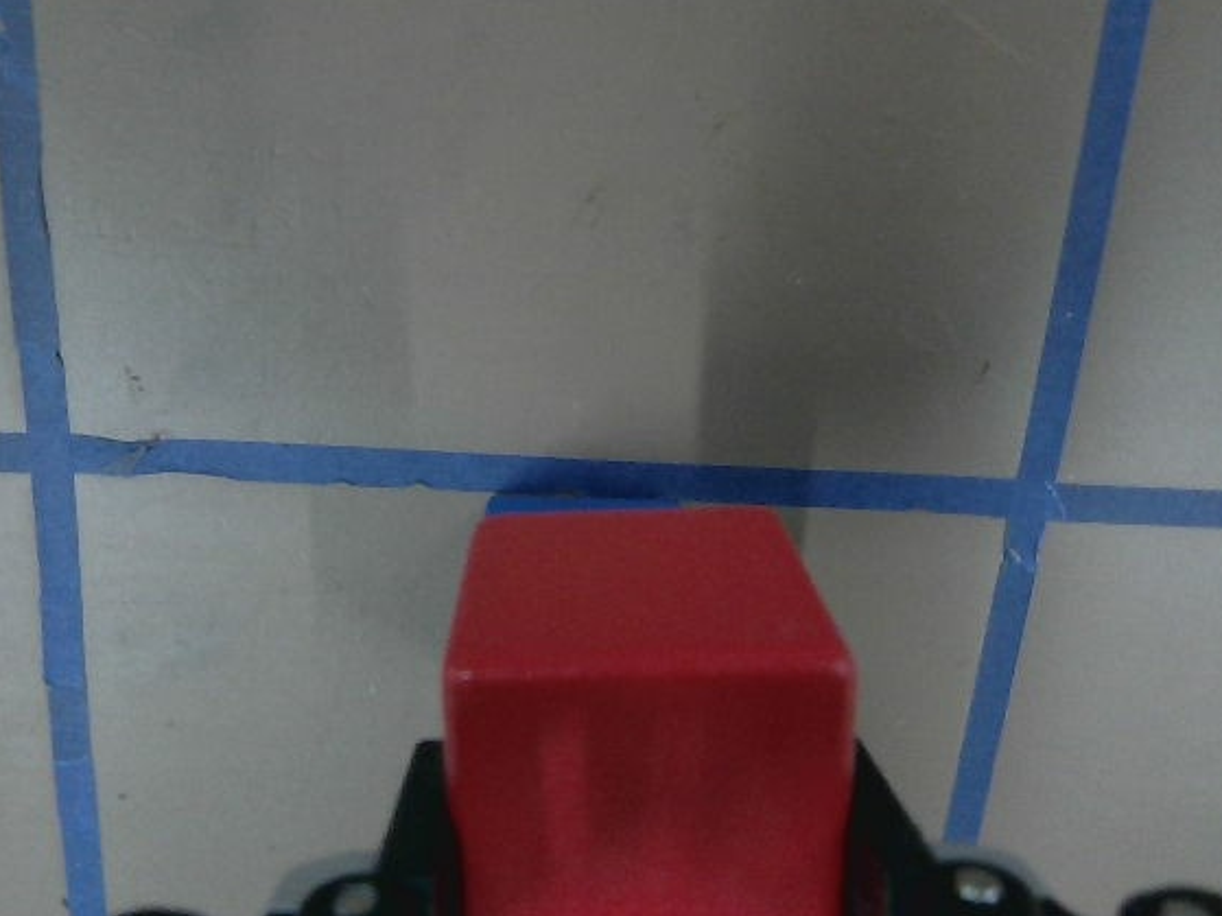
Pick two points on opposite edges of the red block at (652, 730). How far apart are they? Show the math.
Actual size ≈ 5.0 cm
Edge pixels: (447, 730), (851, 730)
Size in the image = 851 − 447 = 404 px
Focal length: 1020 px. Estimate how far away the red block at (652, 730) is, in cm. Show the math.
Distance from the camera = focal length × actual size ÷ size in the image = 1020 × 5.0 ÷ 404 = 12.6 cm
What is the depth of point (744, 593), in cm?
14.0
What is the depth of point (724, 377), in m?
0.24
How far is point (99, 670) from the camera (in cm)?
25.6
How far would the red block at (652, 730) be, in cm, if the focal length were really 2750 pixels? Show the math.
Distance from the camera = focal length × actual size ÷ size in the image = 2750 × 5.0 ÷ 404 = 34.0 cm
